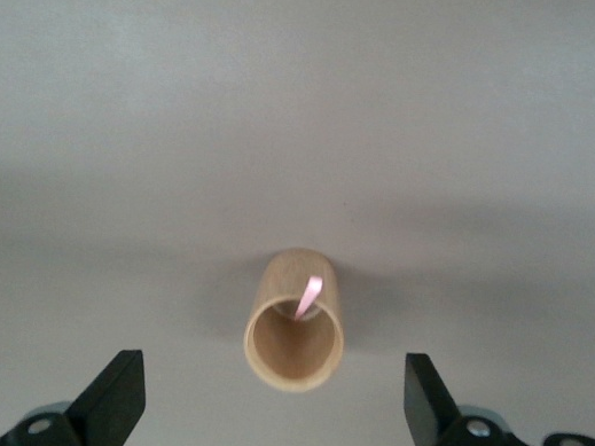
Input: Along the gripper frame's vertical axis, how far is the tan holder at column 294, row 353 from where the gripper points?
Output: down 0.106 m
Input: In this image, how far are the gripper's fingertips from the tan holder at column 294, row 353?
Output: 0.252 m
